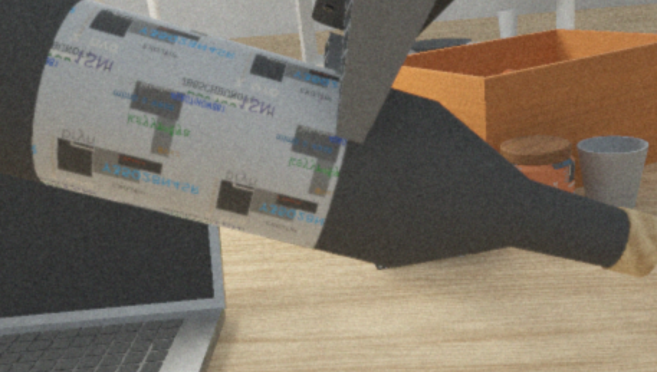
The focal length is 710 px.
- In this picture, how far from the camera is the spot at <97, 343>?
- 25.2 in
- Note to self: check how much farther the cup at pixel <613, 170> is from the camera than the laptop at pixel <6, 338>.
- 5.2 in
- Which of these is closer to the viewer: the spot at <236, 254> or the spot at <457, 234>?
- The spot at <457, 234>
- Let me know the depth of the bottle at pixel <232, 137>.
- 10.6 in
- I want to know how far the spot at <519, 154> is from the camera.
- 30.4 in
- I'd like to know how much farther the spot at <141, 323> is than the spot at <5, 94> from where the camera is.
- 16.0 in
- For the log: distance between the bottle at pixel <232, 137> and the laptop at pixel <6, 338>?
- 19.9 in
